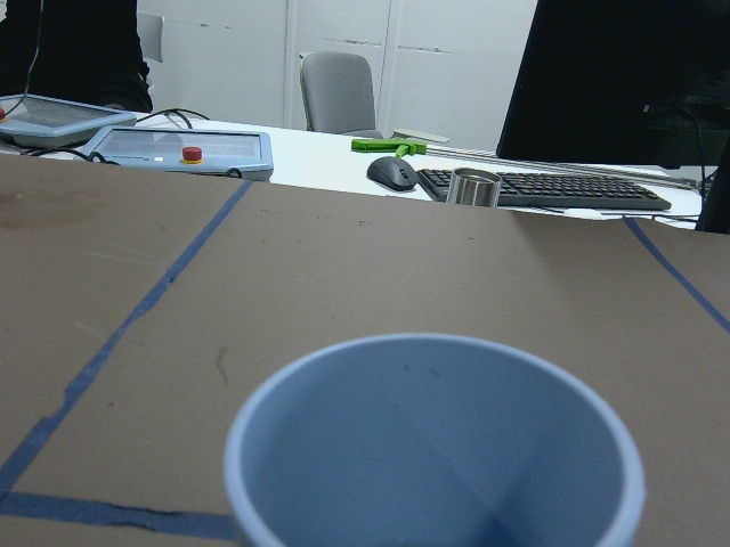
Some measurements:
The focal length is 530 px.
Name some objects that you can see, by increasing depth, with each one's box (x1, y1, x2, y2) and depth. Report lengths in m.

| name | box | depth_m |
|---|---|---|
| blue plastic cup | [225, 334, 644, 547] | 0.160 |
| shiny metal cup | [446, 168, 502, 207] | 0.583 |
| black computer monitor | [497, 0, 730, 232] | 0.612 |
| black computer mouse | [367, 156, 417, 191] | 0.910 |
| black keyboard | [417, 169, 671, 211] | 0.913 |
| green plastic tool | [351, 138, 427, 157] | 1.114 |
| gray chair | [300, 51, 448, 142] | 1.634 |

